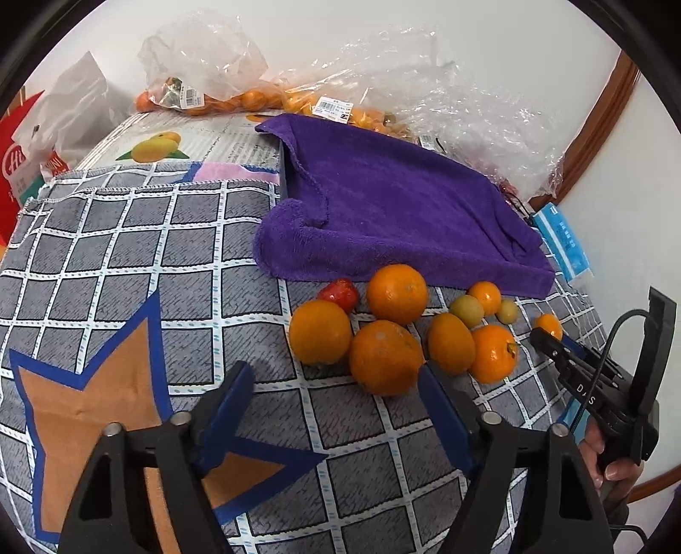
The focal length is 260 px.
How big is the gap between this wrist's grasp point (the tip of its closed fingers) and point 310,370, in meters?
0.016

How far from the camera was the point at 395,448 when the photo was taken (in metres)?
0.122

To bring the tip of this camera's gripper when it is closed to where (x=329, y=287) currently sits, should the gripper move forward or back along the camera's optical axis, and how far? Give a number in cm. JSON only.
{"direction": "forward", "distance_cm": 2.4}

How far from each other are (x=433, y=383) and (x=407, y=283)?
77 millimetres

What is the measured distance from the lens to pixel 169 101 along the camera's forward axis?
22.4 cm

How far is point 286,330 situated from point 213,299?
0.154ft

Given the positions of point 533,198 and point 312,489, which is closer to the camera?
point 312,489

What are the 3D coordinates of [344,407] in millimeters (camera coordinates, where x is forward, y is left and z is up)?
(130, -4, -58)

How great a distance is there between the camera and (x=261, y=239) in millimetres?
150

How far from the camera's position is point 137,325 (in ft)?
0.379

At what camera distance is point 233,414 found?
0.083 m

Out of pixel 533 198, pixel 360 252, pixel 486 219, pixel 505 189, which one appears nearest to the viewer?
pixel 360 252

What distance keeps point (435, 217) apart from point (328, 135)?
0.154 metres

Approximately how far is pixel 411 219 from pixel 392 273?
11.5cm

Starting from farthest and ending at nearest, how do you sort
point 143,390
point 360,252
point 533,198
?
point 533,198 > point 360,252 > point 143,390

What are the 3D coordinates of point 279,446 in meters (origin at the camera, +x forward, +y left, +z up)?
(0.106, 0.027, -0.070)

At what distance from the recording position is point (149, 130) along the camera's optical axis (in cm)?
21.7

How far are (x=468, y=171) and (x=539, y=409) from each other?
0.345 metres

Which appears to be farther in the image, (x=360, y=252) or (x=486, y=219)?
(x=486, y=219)

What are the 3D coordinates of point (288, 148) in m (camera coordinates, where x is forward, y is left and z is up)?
(0.209, 0.044, 0.135)

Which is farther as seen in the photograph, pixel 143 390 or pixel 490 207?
pixel 490 207

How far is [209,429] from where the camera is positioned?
6.5cm

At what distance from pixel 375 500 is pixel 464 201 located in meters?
0.355

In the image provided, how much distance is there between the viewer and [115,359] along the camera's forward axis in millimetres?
99

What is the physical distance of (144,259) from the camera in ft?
0.452

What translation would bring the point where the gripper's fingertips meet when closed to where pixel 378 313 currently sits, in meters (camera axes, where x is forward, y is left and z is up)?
(0.031, -0.026, 0.024)

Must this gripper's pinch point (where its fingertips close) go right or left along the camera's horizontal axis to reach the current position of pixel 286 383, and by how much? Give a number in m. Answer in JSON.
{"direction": "left", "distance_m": 0.025}
